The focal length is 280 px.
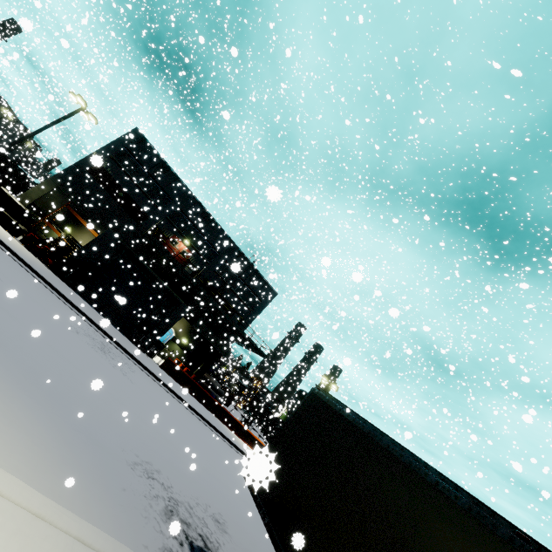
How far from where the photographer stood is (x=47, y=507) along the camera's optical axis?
3.79m

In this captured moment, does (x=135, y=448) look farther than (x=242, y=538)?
No

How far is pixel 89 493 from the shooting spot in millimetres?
5171

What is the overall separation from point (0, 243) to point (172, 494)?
16463 millimetres

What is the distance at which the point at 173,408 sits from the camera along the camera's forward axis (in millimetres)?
15997

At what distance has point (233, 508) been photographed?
1041cm

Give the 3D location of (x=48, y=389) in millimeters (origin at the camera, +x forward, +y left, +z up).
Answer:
(7027, 5772, -2873)

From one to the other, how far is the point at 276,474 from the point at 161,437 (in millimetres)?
6431

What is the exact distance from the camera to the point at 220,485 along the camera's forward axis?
11.4m

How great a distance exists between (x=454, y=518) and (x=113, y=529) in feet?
18.2

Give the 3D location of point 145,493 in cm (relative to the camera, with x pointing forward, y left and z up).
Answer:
(664, 313, -519)

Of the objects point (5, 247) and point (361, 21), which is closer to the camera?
point (361, 21)

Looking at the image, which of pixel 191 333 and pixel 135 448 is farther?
pixel 191 333

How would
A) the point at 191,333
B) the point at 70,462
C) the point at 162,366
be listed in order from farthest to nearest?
the point at 191,333 > the point at 162,366 > the point at 70,462

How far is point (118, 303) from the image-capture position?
866 inches

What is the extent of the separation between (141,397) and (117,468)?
6944 mm

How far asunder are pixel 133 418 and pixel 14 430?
220 inches

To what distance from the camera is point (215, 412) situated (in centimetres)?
2468

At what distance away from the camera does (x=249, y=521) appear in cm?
1073

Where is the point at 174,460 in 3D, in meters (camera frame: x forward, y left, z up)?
(9.83, 3.59, -6.50)

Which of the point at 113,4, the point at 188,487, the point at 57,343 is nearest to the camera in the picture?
the point at 188,487

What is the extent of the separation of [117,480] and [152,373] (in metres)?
13.3

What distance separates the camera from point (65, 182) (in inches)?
1065
